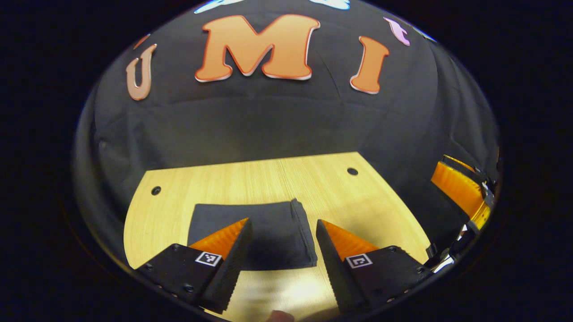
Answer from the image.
Along the viewing direction, how far away is pixel <334, 136>? Roughly is fine.
Answer: 24 inches
Along the viewing direction, how far away is pixel <352, 112>? Roughly is fine.
Answer: 21 inches
Along the viewing direction, how far away is pixel <300, 154>? Roughly is fine.
Answer: 26 inches
Along the viewing direction, how far away is pixel <368, 256>? Roughly is fine.
Answer: 3 inches
Along the viewing direction, how far away is pixel <352, 251>? Roughly is fine.
Answer: 3 inches
Along the viewing direction, how far away is pixel <171, 223>? Roughly is fine.
Answer: 13 inches
